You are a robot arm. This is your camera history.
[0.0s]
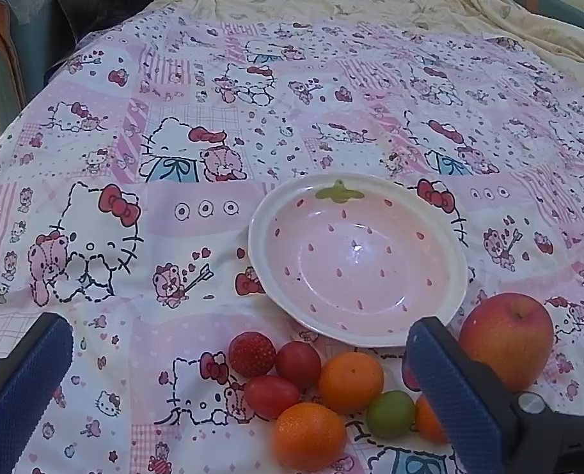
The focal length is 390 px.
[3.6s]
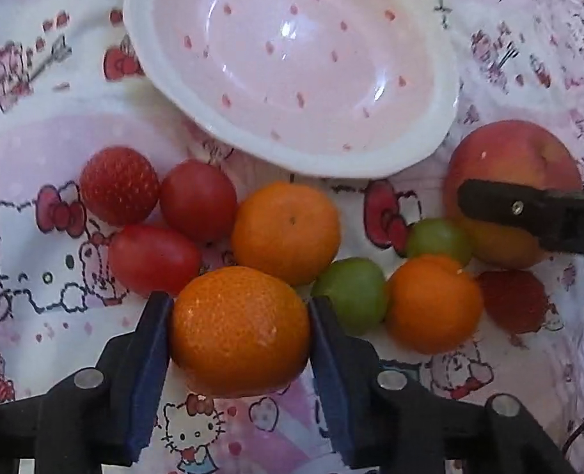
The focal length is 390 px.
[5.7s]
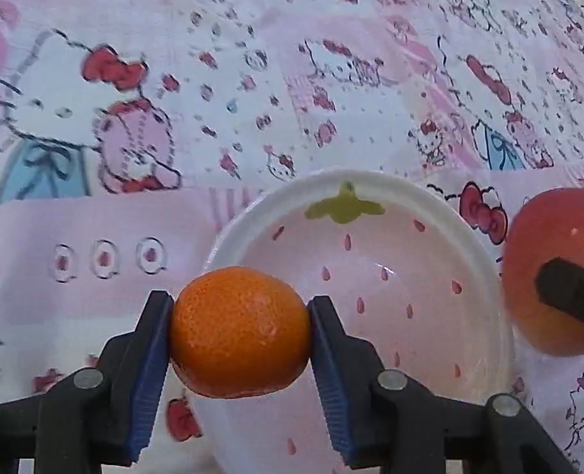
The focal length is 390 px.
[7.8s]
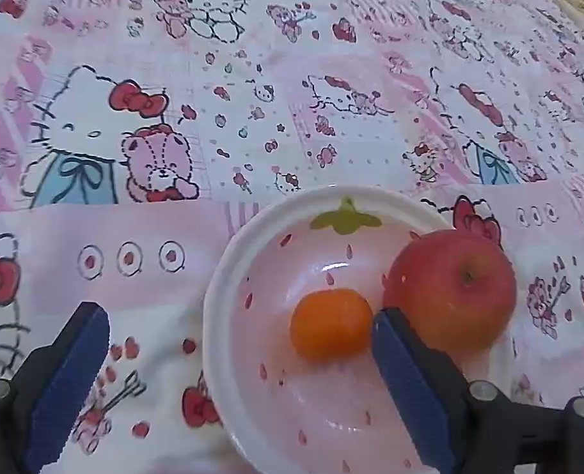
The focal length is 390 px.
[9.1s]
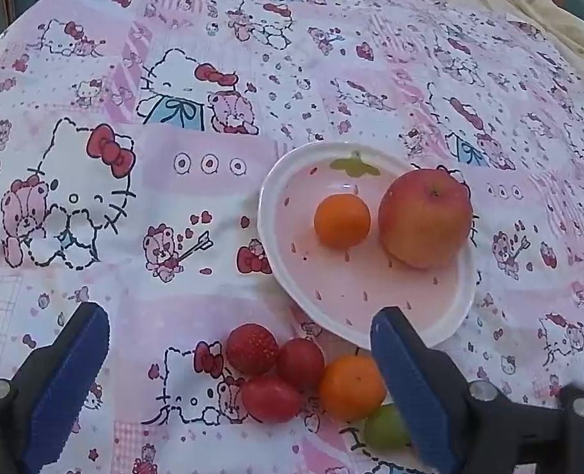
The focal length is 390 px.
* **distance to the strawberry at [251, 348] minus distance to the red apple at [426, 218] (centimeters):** -5.9
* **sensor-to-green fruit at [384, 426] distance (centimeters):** 21.7
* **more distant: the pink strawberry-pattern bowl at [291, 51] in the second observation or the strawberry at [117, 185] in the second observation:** pink strawberry-pattern bowl
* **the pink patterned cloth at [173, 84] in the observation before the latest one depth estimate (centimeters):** 26.7
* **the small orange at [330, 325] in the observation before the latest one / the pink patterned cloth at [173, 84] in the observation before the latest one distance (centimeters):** 20.4
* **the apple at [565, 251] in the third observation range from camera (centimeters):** 13.3
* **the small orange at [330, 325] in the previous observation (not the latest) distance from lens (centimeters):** 19.3
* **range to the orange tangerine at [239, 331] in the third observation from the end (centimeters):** 9.9
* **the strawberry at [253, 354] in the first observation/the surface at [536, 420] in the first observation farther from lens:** strawberry at [253, 354] in the first observation
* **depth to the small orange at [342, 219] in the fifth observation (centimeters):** 29.4
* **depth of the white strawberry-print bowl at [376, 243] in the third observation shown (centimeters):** 24.0
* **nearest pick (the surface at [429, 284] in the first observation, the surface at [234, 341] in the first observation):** surface at [234, 341] in the first observation
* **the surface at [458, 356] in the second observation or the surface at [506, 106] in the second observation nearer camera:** surface at [458, 356] in the second observation
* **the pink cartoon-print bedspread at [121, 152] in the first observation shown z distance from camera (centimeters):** 37.0
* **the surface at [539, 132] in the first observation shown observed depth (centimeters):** 55.2
